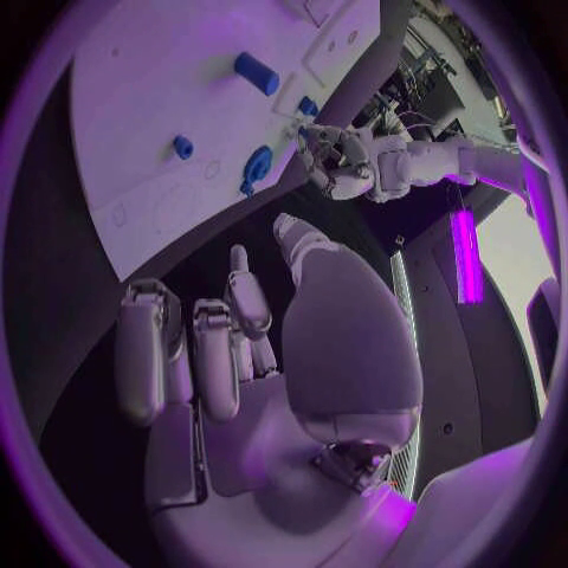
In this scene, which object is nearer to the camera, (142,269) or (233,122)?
(233,122)

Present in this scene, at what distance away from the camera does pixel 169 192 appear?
137 mm

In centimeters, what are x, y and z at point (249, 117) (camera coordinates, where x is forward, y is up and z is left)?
(15.0, 15.9, 3.7)

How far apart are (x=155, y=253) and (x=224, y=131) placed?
0.154 m

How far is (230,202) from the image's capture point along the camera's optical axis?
27.5cm

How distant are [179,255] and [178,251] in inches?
0.43

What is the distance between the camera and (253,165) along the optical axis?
22.5 cm

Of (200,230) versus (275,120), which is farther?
(200,230)

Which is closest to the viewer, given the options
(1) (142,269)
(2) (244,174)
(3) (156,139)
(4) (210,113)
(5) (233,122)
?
(3) (156,139)

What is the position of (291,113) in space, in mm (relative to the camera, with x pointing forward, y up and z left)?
(194, 214, -18)

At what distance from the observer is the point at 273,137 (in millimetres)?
227

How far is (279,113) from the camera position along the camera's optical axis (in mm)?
180

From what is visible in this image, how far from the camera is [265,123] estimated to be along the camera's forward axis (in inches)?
7.14

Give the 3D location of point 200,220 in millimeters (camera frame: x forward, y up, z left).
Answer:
(232, 82, 129)

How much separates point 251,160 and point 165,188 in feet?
0.462

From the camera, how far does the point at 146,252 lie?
6.36 inches

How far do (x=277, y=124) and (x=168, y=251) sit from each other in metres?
0.239

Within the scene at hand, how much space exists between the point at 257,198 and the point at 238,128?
0.255 meters

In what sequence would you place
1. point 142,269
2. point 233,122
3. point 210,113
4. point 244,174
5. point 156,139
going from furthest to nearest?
point 244,174 → point 142,269 → point 233,122 → point 210,113 → point 156,139

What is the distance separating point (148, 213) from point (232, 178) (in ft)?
0.448

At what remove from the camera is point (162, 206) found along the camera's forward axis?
14.1cm

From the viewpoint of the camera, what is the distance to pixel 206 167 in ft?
0.524

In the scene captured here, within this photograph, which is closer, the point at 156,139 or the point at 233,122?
the point at 156,139
